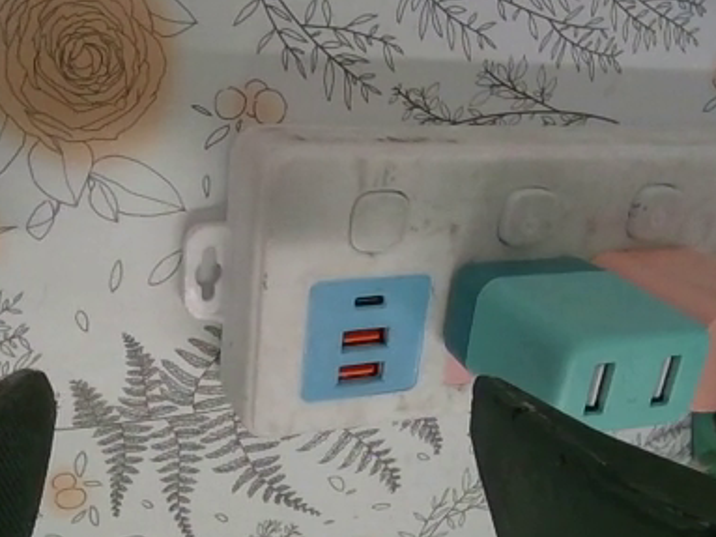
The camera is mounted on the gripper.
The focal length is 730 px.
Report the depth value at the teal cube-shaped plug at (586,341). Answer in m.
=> 0.151 m
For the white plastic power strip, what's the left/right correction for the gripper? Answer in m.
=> right: 0.013 m
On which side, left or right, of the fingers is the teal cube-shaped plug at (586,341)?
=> right
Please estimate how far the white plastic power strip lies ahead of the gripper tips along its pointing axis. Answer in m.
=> 0.042 m
